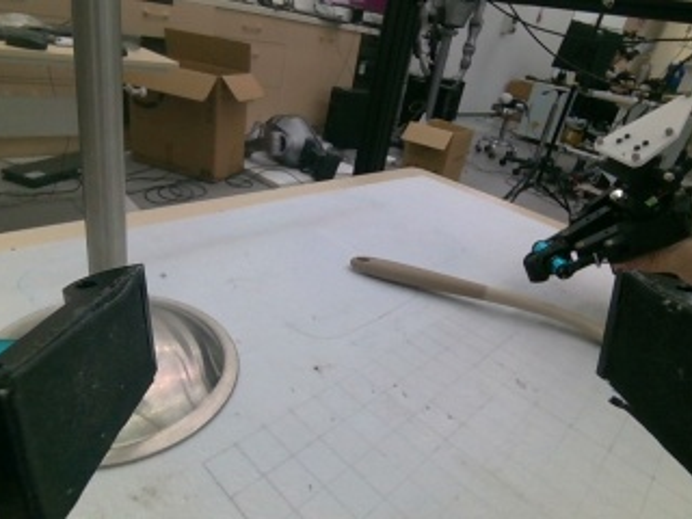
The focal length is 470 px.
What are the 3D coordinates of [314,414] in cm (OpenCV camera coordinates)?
(-1.9, 9.2, 27.7)

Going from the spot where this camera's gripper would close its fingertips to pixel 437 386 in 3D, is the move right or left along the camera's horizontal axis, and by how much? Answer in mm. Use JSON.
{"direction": "right", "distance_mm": 57}

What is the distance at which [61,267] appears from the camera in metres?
0.36

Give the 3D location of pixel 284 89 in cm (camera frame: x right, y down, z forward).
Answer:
(-42.1, -114.8, 315.8)

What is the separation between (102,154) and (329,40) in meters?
3.43

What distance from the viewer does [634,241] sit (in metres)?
0.39

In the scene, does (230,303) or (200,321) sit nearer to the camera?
(200,321)

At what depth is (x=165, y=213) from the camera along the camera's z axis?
0.48 meters

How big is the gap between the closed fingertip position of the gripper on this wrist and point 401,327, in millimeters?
268

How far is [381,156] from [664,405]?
1.67 meters

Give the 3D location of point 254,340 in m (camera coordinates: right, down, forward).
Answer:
(-0.065, 0.057, 0.326)

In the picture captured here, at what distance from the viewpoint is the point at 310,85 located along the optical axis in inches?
130.79

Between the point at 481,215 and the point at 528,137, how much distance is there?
358.1 centimetres

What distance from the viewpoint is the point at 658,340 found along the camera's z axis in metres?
0.08

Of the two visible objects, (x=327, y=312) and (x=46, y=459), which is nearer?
(x=46, y=459)

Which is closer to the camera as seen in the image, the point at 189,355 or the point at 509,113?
the point at 189,355

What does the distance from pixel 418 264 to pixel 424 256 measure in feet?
0.09

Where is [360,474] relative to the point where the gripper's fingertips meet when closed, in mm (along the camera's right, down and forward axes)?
(2, 105, 131)

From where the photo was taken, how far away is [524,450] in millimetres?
283

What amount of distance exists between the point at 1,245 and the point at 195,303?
176 mm

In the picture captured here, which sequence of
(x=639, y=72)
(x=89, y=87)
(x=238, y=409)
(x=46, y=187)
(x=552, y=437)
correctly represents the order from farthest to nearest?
(x=639, y=72)
(x=46, y=187)
(x=552, y=437)
(x=238, y=409)
(x=89, y=87)

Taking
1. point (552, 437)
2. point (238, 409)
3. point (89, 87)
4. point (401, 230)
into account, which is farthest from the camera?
point (401, 230)

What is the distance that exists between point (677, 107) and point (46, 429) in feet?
1.52

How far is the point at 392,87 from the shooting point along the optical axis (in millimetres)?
1579

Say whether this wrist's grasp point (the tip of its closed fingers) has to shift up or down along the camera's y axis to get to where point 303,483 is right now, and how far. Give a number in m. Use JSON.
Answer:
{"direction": "down", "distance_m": 0.105}

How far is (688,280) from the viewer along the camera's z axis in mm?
401

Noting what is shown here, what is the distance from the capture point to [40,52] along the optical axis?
1257mm
